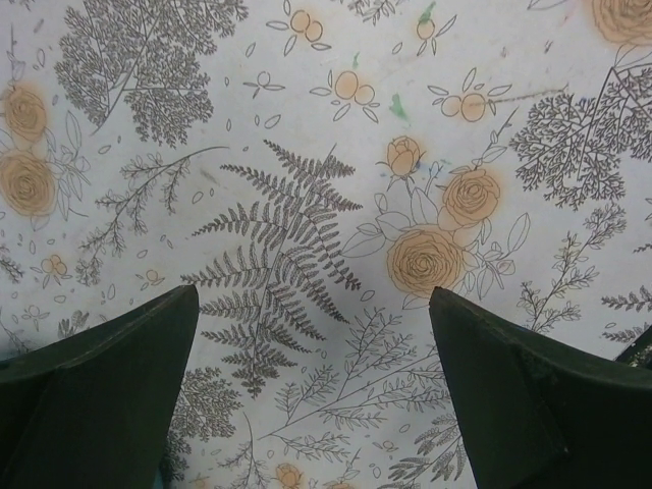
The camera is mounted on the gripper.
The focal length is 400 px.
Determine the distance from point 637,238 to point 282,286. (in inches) About 7.1 in.
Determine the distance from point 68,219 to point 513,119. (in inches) About 9.9 in.
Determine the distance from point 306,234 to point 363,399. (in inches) About 4.2 in.
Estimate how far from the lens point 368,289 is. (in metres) Roughly 0.222 m.
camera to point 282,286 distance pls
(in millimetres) Around 229 mm.
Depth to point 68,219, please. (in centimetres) It's roughly 23.9 cm from the lens.
